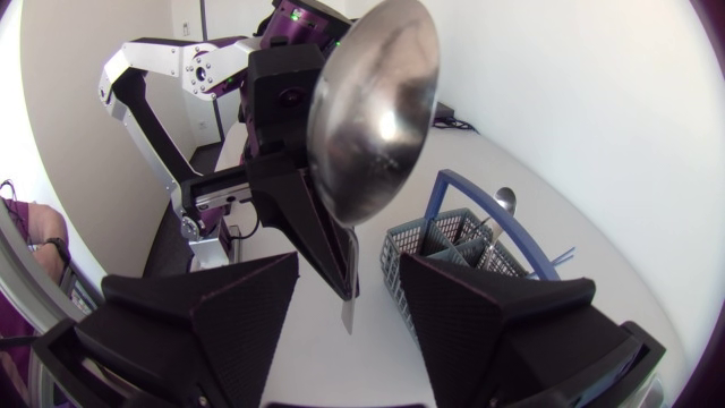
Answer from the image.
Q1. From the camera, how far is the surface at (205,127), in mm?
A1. The depth is 2443 mm.

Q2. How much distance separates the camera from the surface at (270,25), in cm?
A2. I'd say 17.2 cm.

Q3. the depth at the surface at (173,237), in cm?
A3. The surface at (173,237) sits about 146.1 cm away.

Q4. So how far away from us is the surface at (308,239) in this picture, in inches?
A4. It's about 5.1 in away.

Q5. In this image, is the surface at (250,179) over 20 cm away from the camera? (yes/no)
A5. no

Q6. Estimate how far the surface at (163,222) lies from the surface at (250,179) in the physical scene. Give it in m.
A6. 2.003 m

